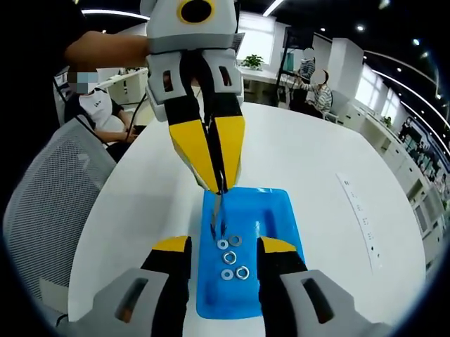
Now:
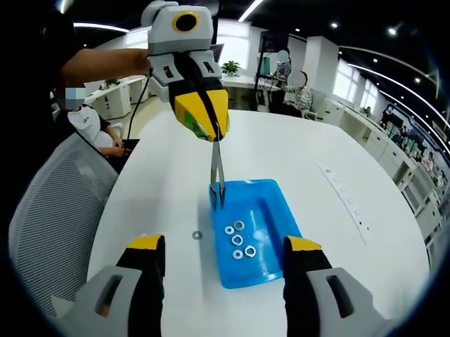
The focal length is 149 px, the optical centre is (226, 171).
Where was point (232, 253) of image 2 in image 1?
[220, 272]
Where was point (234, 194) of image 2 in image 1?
[238, 203]
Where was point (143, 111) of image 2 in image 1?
hidden
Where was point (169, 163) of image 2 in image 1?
[171, 156]
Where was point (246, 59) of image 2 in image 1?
[270, 54]
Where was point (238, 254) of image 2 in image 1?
[227, 274]
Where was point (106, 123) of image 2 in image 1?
[119, 107]
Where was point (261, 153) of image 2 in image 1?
[275, 154]
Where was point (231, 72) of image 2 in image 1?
[254, 66]
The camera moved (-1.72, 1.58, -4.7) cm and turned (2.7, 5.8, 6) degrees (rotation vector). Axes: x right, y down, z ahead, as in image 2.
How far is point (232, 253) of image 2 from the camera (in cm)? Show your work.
Match in image 1: (220, 272)
Lens distortion: too large to triangulate
Depth by eye: about 20.5 cm
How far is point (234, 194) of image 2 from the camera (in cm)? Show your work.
Match in image 1: (238, 203)
Lens distortion: small
Corrected for the turn = (238, 203) rotated by (-2.7, -5.8, -6) degrees = (227, 210)
Shift in y = 210 - 194 = 16 px
Pixels from centre = 210 - 171 = 39 px
Depth = (focal length * move down - pixels from centre * move ahead) / shift = (149 * 1.58 - 39 * (-4.7)) / 16 = (235.42 - (-183.3)) / 16 = 418.72 / 16 = 26.2 cm
